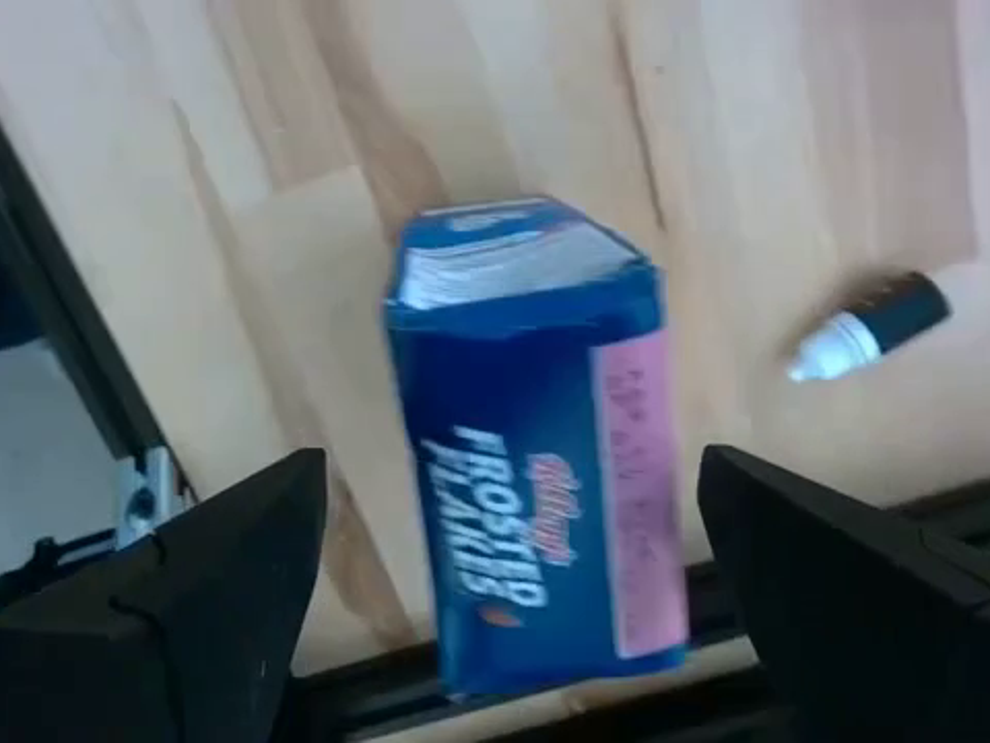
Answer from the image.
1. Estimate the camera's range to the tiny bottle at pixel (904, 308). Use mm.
202 millimeters
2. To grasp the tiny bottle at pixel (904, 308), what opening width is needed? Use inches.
0.7 inches
